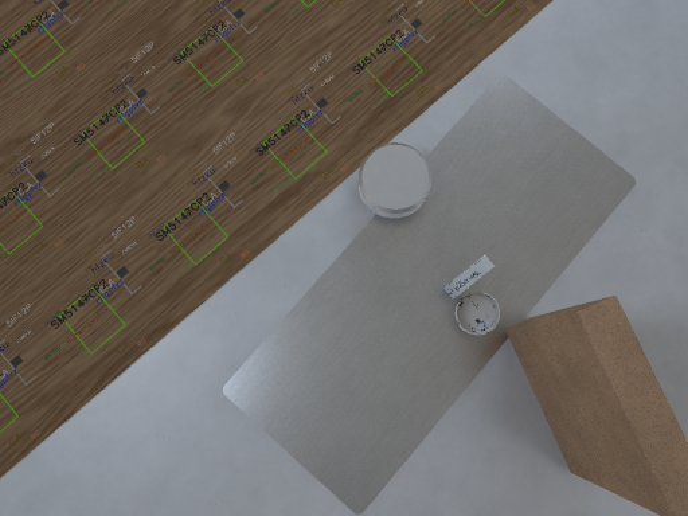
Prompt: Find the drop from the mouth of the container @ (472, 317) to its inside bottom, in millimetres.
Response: 17 mm

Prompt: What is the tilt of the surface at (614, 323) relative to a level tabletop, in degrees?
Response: 0°

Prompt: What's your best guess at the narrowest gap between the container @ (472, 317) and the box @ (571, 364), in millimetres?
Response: 14 mm

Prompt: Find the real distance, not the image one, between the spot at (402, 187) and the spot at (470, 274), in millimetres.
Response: 131 mm

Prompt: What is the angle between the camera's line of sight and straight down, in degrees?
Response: 9°

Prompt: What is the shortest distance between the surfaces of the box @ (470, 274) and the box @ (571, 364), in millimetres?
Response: 64 mm

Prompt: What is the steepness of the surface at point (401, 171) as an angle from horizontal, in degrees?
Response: 0°

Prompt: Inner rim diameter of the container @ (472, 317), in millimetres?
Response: 48 mm

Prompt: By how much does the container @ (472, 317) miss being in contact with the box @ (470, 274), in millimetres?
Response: 5 mm

